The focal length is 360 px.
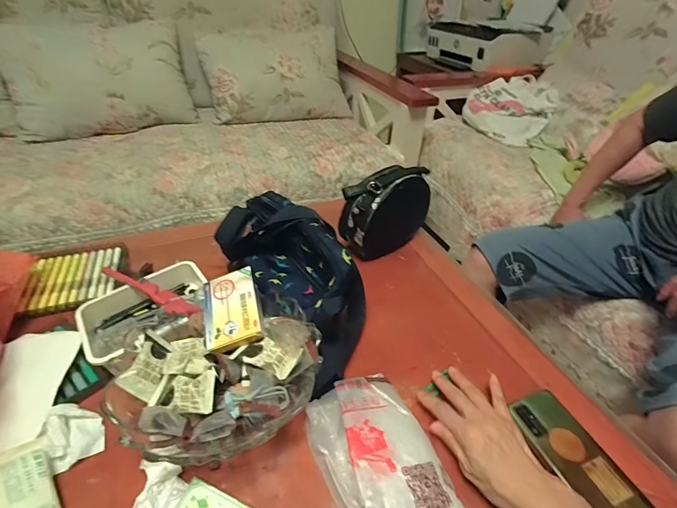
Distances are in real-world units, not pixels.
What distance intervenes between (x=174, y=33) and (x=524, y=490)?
1.642 meters

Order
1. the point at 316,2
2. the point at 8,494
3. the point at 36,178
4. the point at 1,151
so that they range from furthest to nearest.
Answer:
the point at 316,2 > the point at 1,151 > the point at 36,178 > the point at 8,494

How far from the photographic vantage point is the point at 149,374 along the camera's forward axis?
0.395 m

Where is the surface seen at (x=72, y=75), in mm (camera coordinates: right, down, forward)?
(-856, -575, 1149)

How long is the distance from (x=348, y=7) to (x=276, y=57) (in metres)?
0.607

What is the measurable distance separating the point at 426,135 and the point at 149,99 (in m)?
1.008

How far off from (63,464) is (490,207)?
1.095 m

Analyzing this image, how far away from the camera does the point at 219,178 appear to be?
1.061 metres

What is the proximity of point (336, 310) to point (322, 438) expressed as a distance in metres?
0.140

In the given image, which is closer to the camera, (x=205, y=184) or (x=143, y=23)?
(x=205, y=184)

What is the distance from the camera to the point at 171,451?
0.361m

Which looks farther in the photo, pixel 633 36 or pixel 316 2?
pixel 316 2

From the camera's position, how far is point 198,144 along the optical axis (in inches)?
46.89

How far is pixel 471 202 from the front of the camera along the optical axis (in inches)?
45.20

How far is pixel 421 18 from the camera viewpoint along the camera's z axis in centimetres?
190.7

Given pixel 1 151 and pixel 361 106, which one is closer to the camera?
pixel 1 151

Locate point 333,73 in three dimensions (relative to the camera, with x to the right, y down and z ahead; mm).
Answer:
(-20, -760, 1505)

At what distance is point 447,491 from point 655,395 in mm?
435

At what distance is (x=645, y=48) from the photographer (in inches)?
49.36

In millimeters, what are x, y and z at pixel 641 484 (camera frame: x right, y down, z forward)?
(337, 258, 398)

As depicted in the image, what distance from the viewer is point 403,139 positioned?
1.240 m

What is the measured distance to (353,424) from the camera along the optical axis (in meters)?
0.375

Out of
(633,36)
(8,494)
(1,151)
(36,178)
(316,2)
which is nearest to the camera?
(8,494)
